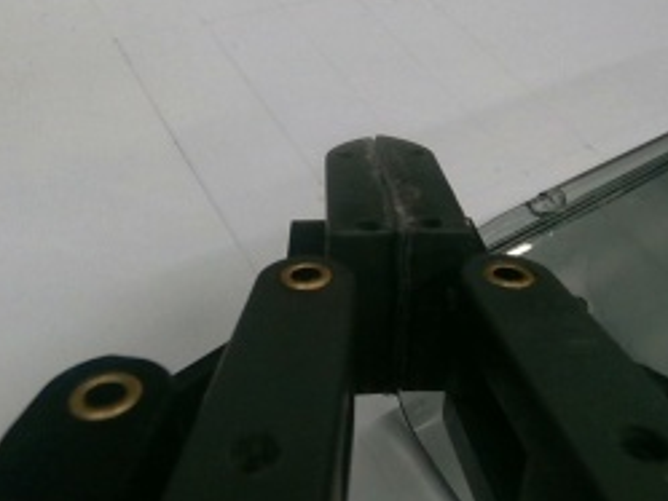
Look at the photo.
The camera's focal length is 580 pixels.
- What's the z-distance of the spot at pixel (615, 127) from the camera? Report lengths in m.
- Roughly 0.201 m from the viewpoint.
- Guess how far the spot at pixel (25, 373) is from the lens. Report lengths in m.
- 0.124 m.
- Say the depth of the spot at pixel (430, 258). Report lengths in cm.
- The spot at pixel (430, 258) sits about 8.6 cm away.
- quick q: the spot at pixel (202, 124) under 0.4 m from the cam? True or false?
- True.
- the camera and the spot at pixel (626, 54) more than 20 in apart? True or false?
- False.
